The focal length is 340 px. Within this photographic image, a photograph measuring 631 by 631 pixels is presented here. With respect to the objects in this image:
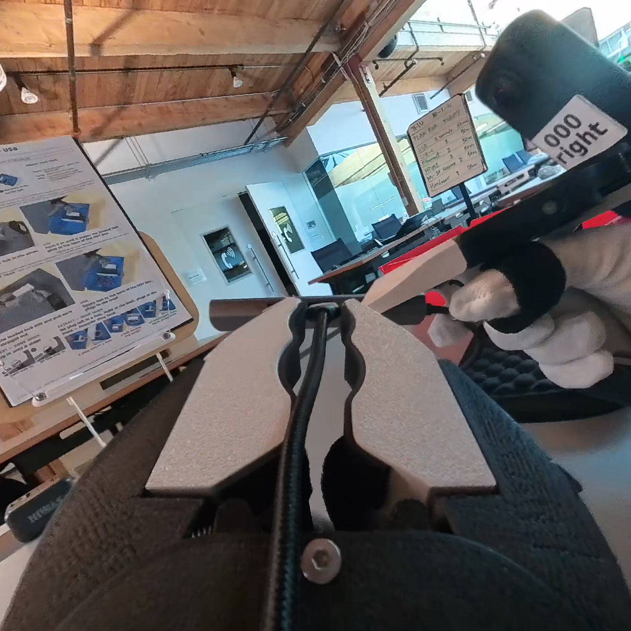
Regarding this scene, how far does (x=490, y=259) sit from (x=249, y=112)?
579.4 centimetres

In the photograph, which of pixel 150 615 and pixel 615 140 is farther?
pixel 615 140

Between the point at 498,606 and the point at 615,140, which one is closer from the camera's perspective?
the point at 498,606

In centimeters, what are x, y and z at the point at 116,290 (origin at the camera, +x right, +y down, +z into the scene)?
(-34.8, -4.0, 60.2)

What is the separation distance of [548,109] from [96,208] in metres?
0.705

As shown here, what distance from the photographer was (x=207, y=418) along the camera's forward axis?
0.076m

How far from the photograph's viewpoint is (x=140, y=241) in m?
0.650

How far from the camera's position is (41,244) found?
58.3 cm

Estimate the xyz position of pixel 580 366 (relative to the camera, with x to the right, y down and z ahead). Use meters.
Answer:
(0.125, 0.025, 0.155)

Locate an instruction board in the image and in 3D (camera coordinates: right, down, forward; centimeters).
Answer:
[52, 265], at (-43.7, -7.9, 57.7)

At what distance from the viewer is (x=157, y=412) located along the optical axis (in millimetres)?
78

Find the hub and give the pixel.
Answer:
(244, 311)

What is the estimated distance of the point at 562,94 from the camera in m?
0.166

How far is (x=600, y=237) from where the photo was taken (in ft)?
0.474

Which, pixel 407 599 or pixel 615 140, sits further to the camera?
pixel 615 140

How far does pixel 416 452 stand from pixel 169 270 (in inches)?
26.24

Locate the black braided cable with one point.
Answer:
(296, 427)

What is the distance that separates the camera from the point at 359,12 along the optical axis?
13.853ft

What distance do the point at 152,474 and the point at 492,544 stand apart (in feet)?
0.203

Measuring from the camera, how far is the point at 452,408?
0.077 meters
